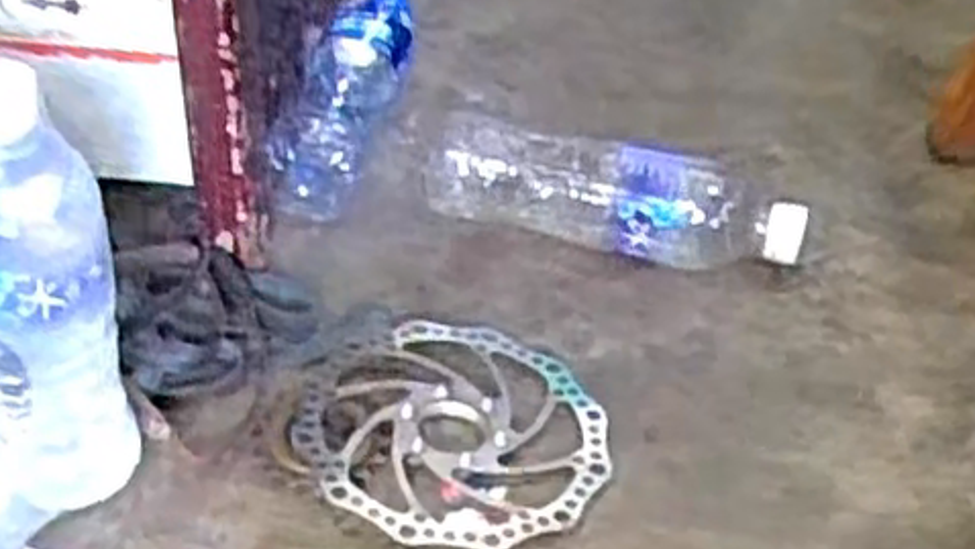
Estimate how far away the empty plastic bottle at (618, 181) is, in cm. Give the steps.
Edge pixels: (426, 161), (805, 233)
Real size ≈ 22.4 cm
Size in pixels = √((805 − 426)² + (233 − 161)²) = 386 px
Focal length ≈ 1370 px
Depth = focal length × real size ÷ size in pixels = 1370 × 22.4 ÷ 386 = 79.5 cm
